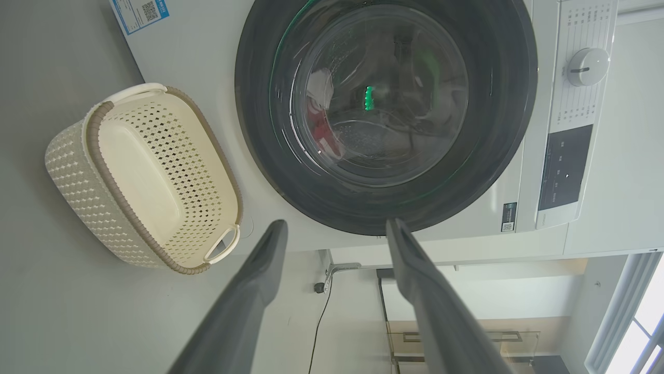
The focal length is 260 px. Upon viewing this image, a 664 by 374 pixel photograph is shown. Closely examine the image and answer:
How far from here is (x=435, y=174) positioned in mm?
438

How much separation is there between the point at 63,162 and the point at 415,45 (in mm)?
478

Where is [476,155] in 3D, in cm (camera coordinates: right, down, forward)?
(23.2, -4.4, 40.2)

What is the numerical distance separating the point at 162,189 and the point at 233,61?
285 mm

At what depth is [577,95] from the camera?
377mm

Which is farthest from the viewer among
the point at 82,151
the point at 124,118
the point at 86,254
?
the point at 124,118

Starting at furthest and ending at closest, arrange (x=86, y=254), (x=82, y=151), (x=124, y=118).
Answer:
1. (x=124, y=118)
2. (x=86, y=254)
3. (x=82, y=151)

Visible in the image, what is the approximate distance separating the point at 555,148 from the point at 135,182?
73.4 centimetres

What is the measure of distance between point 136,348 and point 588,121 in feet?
2.739

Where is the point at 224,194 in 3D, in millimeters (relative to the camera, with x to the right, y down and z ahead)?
(-209, 23, 504)

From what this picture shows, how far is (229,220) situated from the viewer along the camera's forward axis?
478 millimetres

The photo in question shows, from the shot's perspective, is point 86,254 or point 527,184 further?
point 527,184

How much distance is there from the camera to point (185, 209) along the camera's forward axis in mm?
492

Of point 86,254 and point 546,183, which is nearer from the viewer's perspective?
point 86,254

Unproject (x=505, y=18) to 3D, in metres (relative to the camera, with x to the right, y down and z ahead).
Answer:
(0.230, -0.216, 0.321)

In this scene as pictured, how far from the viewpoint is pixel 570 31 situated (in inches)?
13.16

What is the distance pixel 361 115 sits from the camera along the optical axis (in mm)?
467

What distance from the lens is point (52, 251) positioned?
0.321 m

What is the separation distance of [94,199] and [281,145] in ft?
0.861

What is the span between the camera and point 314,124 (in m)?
0.475

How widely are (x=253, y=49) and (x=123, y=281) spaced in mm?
427

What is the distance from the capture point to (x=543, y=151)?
417 millimetres

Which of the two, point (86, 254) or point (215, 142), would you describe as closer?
point (86, 254)
